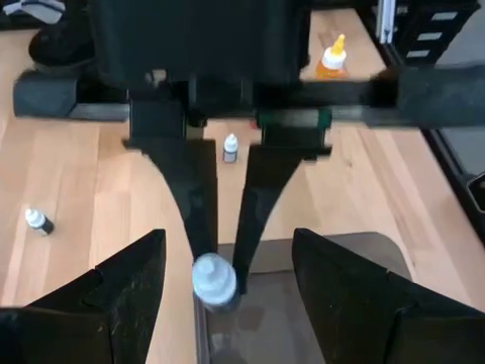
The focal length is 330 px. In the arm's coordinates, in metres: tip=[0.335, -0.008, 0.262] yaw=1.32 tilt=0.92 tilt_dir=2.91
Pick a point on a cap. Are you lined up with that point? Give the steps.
Cap: at (213, 280)
Going straight down, the gripper lands at: (230, 265)
Gap right in the picture ≈ -0.007 m
Gap up in the picture ≈ -0.007 m
Picture right, in the arm's axes = (cos(yaw), sin(yaw)) = (cos(1.32), sin(1.32)) = (0.248, 0.969)
Picture up, in the arm's axes = (-sin(yaw), cos(yaw)) = (-0.969, 0.248)
Move = gap right * picture right + gap up * picture up = -0.007 * (0.248, 0.969) + (-0.007) * (-0.969, 0.248) = (0.005, -0.009) m
New position = tip + move = (0.335, -0.008) + (0.005, -0.009) = (0.340, -0.017) m
Length of the move = sqrt(0.005^2 + (-0.009)^2) = 0.010 m
Lined up (within 0.02 m)? 0.010 < 0.02, so yes
